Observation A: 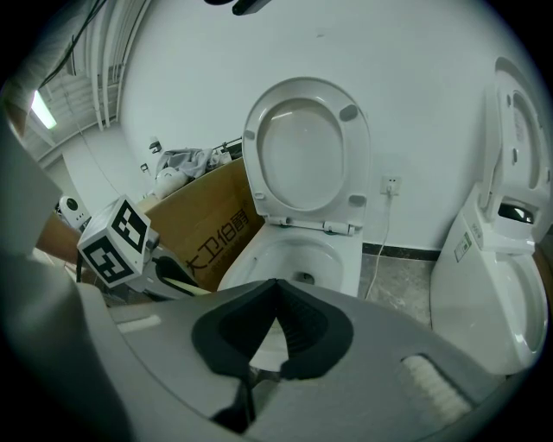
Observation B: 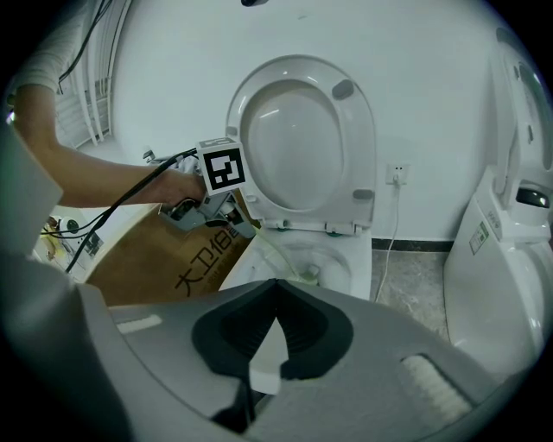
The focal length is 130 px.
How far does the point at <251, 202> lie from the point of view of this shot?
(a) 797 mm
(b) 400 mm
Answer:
b
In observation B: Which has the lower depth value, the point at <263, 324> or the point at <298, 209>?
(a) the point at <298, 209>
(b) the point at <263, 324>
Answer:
b
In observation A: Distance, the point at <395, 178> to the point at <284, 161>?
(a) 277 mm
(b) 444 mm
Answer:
b
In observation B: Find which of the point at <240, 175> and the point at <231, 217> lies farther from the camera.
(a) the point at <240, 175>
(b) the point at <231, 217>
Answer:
b
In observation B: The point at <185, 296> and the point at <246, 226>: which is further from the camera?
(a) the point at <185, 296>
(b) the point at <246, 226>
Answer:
a
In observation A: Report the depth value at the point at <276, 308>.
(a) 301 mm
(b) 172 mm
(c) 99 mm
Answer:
c
